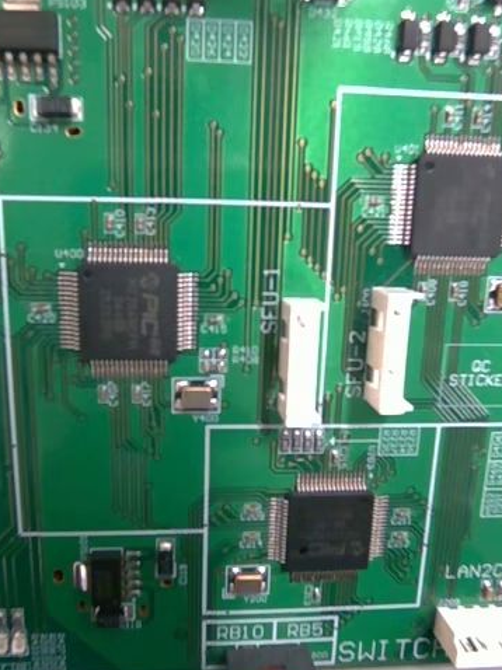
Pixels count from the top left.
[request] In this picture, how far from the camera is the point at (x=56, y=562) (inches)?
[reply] 2.4 in.
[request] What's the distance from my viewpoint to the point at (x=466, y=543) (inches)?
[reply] 2.6 in.
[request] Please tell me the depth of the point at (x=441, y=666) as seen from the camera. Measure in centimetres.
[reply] 6.9 cm.
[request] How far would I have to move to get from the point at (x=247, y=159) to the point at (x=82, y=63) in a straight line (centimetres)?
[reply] 1.8 cm.
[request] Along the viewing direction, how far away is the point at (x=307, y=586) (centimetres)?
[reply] 6.4 cm.
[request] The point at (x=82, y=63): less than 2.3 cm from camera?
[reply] No.
